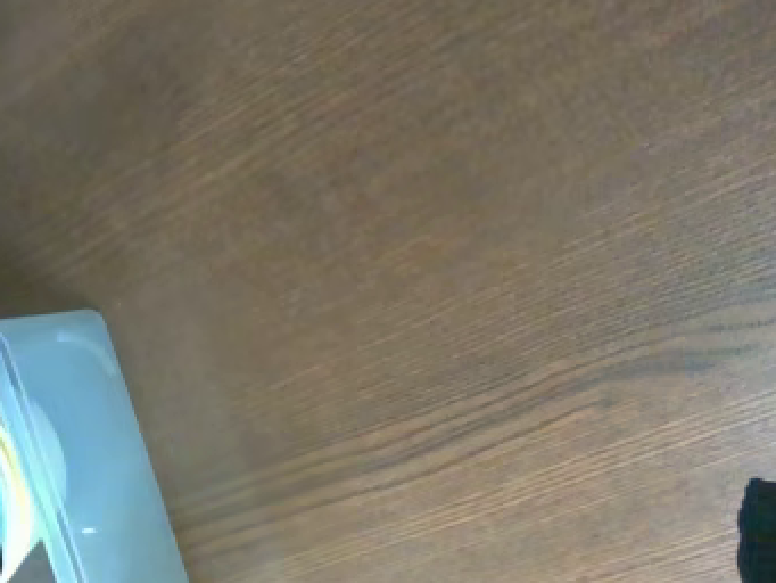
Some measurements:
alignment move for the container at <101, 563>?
left 11.4 centimeters / down 19.3 centimeters
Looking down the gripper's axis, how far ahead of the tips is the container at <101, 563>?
17.3 centimeters
